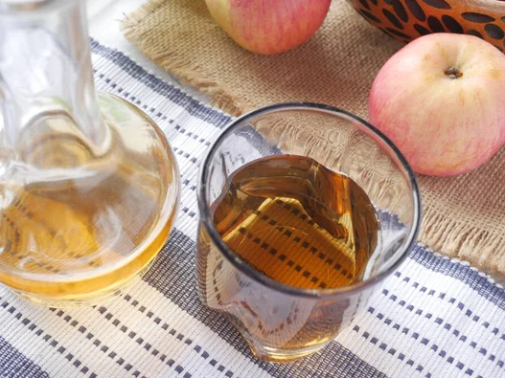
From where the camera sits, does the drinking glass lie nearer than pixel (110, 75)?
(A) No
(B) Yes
(B) Yes
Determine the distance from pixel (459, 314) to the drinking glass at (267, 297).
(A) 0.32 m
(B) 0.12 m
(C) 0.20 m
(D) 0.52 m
(B) 0.12 m
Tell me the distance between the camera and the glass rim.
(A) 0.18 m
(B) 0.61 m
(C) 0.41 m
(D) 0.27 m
(C) 0.41 m
